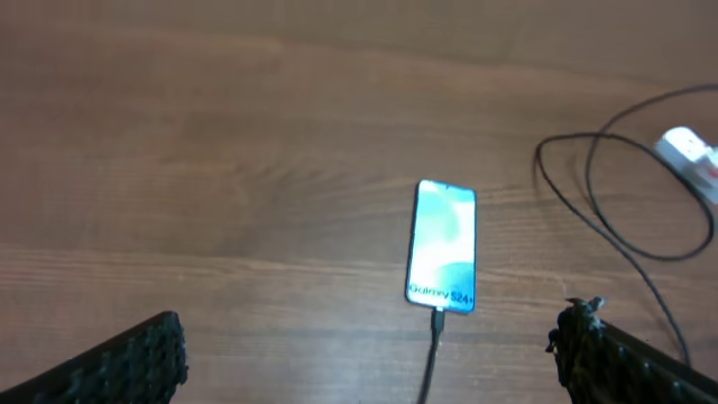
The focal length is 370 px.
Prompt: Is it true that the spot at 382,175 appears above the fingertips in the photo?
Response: Yes.

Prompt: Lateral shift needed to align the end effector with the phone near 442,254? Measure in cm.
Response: Right 9.4 cm.

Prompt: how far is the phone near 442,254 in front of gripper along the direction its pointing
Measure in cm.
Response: Roughly 27.7 cm.

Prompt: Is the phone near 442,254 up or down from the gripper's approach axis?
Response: Down.

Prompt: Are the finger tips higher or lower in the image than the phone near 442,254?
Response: Lower.

